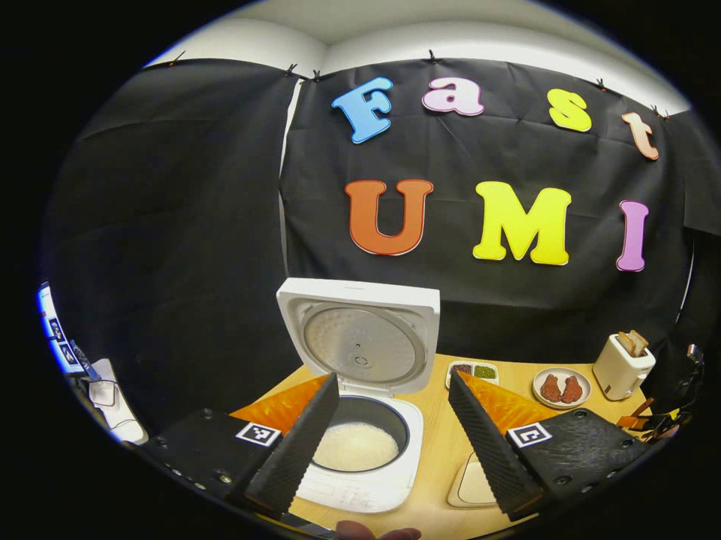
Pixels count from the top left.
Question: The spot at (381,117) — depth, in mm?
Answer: 727 millimetres

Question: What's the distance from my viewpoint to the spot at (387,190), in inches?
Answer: 30.9 inches

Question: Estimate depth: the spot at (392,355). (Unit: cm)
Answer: 32.1 centimetres

